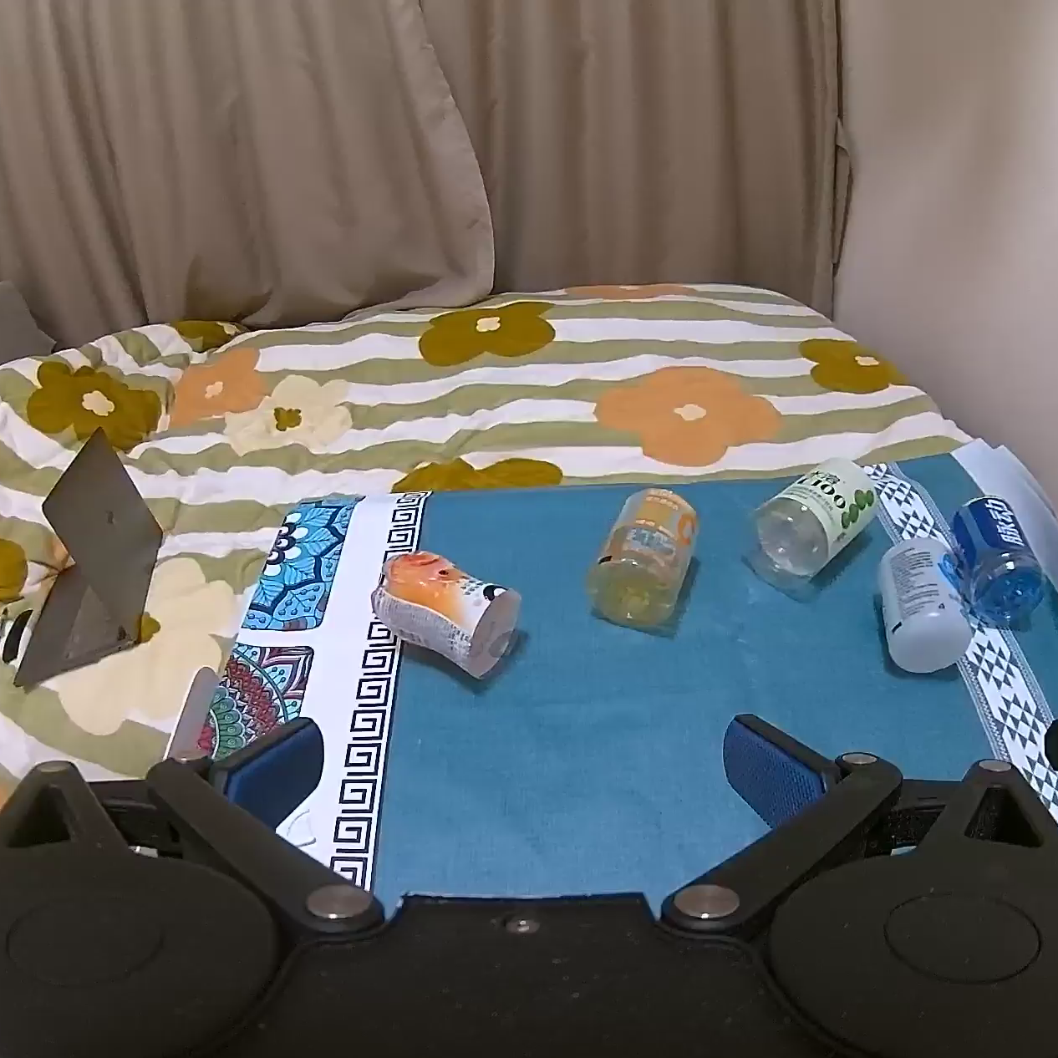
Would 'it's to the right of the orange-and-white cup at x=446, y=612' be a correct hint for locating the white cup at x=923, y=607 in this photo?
Yes
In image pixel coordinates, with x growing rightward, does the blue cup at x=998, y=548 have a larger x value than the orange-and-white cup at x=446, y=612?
Yes
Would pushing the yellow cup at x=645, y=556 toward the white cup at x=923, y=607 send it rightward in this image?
Yes
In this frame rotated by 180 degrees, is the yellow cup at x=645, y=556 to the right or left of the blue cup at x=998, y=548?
Right
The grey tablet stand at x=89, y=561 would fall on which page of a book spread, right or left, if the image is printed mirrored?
Right
